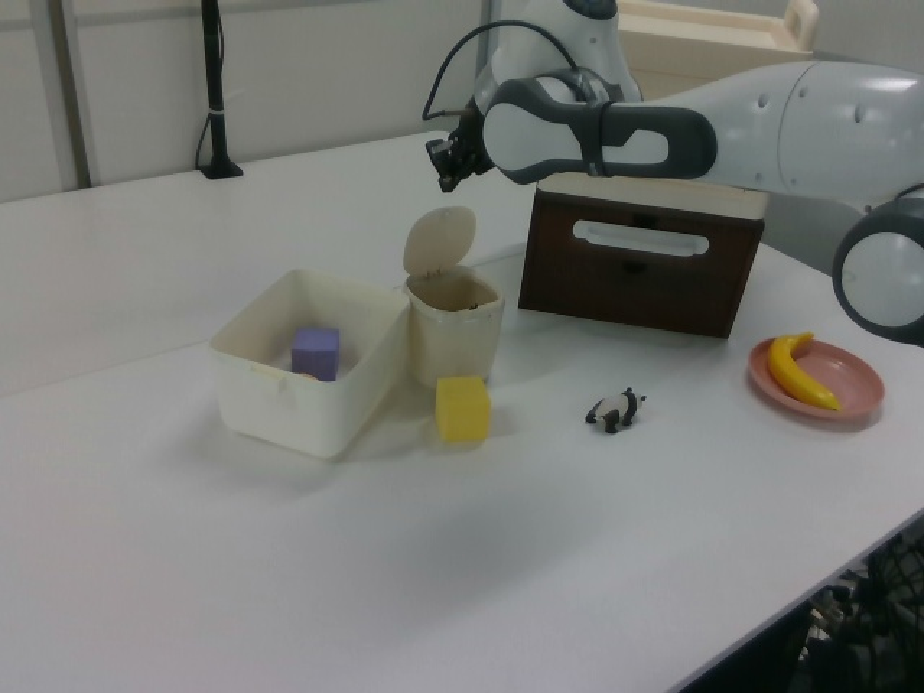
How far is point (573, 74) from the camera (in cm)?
88.3
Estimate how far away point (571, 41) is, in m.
0.879
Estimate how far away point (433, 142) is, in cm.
107.8
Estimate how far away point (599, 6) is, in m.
0.874
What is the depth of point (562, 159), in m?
0.825
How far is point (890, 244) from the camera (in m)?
0.601
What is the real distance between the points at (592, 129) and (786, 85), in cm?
16.6
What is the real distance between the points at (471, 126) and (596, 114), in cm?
27.9
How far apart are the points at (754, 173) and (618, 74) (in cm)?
22.0
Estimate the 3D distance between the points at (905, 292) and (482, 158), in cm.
60.8
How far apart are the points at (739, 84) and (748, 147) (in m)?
0.055
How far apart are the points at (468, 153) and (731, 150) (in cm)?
41.9
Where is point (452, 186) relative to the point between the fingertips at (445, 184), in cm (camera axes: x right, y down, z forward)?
1.0, 0.6, -1.1
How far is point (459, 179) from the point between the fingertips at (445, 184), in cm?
3.2
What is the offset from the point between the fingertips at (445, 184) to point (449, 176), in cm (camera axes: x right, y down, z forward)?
0.6, -0.3, -3.4
